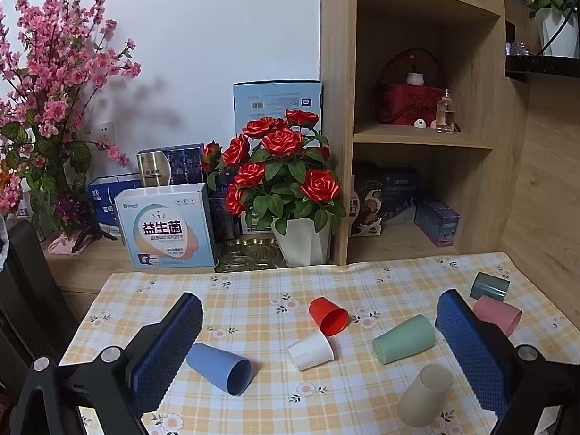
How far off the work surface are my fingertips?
approx. 37.1 centimeters
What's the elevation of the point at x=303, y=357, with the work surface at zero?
approx. 4.2 centimeters
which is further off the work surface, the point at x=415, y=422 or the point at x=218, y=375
the point at x=218, y=375
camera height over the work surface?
approx. 45.6 centimeters
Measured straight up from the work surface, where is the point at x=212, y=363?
approx. 6.2 centimeters
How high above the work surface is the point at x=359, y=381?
approx. 0.0 centimeters
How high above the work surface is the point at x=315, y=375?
approx. 0.0 centimeters
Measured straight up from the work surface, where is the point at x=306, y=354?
approx. 4.6 centimeters
